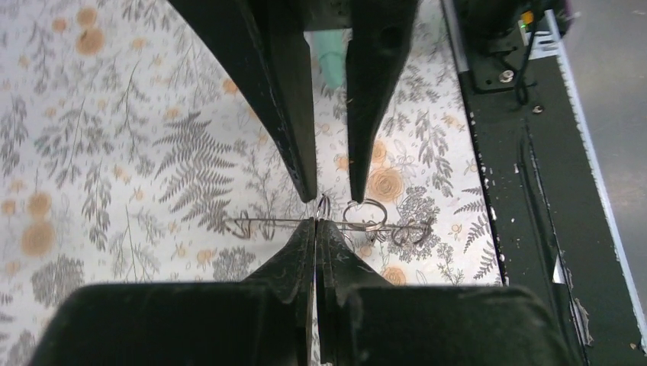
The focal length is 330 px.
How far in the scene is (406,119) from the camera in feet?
1.287

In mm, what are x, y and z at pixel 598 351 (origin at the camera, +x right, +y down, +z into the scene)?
(275, 165, 326)

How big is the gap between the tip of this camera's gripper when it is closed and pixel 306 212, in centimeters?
22.6

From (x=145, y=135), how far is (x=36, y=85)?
17.4cm

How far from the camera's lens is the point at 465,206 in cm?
36.7

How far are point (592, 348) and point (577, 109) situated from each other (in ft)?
0.855

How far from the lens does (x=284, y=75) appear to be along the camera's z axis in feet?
0.371

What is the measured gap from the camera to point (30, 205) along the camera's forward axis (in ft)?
1.288

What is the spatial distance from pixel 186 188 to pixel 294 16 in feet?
1.008

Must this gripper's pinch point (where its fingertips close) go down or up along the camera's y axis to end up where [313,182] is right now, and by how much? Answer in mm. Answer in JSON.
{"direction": "up", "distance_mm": 20}

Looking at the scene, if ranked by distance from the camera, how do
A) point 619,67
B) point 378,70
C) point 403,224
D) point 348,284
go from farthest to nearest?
point 619,67
point 403,224
point 378,70
point 348,284

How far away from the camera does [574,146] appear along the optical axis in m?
0.371

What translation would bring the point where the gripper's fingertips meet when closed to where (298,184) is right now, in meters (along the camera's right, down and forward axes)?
(-0.009, -0.020, -0.007)

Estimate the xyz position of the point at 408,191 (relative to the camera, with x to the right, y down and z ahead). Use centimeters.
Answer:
(9.5, 0.5, 37.4)

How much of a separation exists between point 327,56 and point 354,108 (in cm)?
29.2

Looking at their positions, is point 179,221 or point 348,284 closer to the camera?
point 348,284

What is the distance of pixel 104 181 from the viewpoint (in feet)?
1.293

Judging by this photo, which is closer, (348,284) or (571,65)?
(348,284)

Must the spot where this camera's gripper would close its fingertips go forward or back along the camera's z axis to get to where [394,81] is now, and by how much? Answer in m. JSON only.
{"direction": "back", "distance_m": 0.047}

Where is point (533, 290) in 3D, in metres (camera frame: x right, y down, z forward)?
(0.221, 0.111, 0.344)

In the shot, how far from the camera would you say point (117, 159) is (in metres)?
0.399

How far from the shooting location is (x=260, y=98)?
112 millimetres

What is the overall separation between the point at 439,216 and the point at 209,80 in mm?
327

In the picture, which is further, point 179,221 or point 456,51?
point 456,51

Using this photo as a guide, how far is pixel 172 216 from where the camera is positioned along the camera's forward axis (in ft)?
1.250

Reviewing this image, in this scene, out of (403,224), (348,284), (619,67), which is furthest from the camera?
(619,67)

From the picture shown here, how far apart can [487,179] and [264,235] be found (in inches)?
10.26
